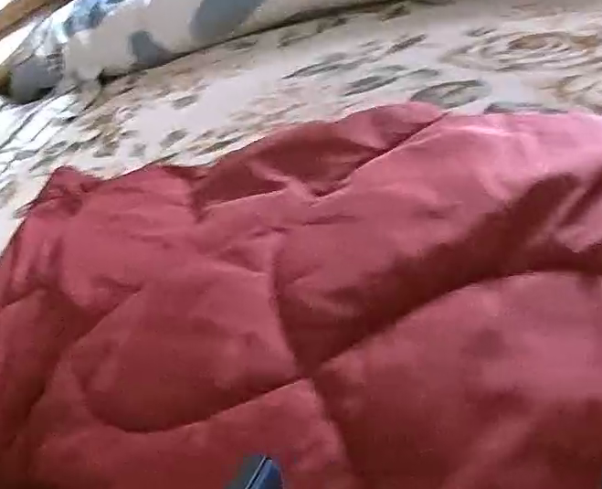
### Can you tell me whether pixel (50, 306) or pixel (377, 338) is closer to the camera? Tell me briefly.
Going with pixel (377, 338).

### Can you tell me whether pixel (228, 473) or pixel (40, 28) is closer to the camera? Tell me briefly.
Going with pixel (228, 473).

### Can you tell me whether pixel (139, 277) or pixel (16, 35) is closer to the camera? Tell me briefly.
Going with pixel (139, 277).

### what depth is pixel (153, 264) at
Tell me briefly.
10.4 inches from the camera.

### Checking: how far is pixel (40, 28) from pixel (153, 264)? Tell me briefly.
roughly 47.3 inches

